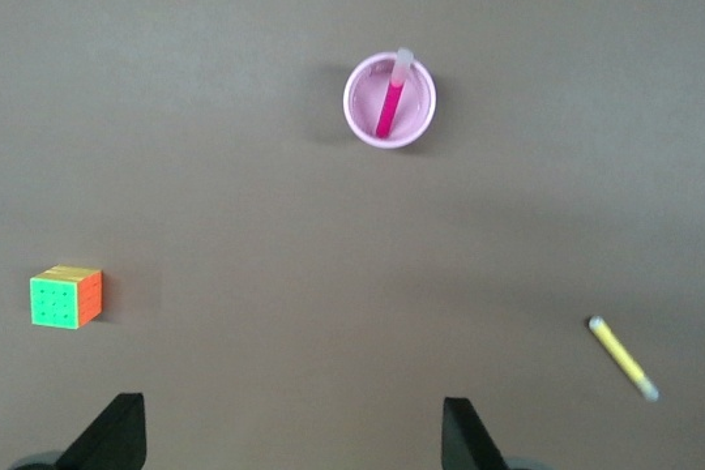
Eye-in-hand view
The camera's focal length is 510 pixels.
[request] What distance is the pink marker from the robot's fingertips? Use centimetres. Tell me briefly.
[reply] About 39.5 centimetres straight-line.
